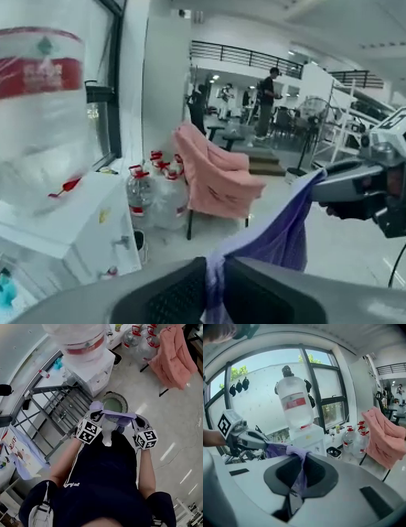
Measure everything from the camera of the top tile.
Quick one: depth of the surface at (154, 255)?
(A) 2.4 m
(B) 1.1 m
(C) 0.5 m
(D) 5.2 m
B
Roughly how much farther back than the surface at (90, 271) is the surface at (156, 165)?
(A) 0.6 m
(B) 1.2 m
B
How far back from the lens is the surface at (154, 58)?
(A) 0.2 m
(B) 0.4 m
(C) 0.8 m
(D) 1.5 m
D
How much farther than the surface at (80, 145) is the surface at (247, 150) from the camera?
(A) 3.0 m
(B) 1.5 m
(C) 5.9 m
A
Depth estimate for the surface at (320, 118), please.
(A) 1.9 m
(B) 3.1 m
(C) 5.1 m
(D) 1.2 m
B
